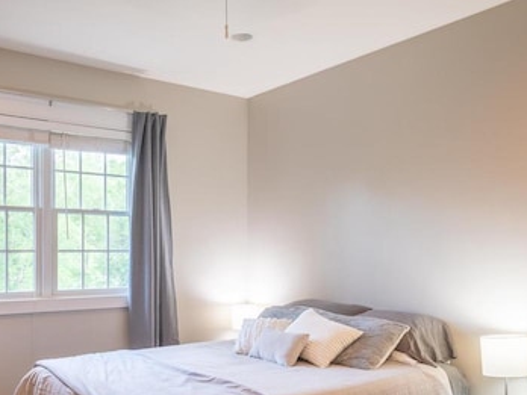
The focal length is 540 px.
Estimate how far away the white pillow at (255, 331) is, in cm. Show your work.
Endpoints: (237, 353), (287, 318)
Real size ≈ 38.9 cm
Size in pixels = √((287 − 237)² + (353 − 318)²) = 61 px
Depth = focal length × real size ÷ size in pixels = 540 × 38.9 ÷ 61 = 344.4 cm
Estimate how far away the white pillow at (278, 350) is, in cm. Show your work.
Endpoints: (255, 339), (301, 352)
Real size ≈ 28.3 cm
Size in pixels = √((301 − 255)² + (352 − 339)²) = 48 px
Depth = focal length × real size ÷ size in pixels = 540 × 28.3 ÷ 48 = 318.4 cm
